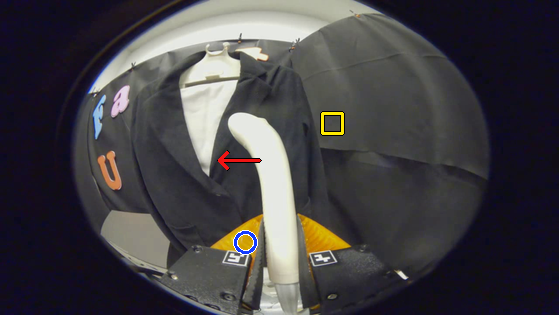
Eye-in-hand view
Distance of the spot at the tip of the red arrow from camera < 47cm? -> yes
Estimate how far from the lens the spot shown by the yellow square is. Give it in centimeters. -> 52.5cm
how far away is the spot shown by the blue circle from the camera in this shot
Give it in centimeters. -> 8.6cm
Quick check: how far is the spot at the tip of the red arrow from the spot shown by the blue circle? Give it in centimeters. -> 17.1cm
